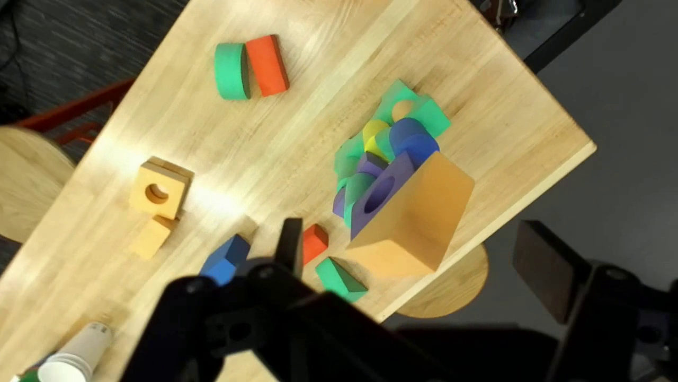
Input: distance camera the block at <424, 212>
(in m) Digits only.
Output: 0.244
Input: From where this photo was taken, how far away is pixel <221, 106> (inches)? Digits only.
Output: 23.3
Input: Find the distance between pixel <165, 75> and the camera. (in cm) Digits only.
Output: 57.5
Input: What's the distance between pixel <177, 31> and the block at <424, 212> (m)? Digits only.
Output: 0.481
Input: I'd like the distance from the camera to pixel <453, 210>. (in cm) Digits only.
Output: 25.5
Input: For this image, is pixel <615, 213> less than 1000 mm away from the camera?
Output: no
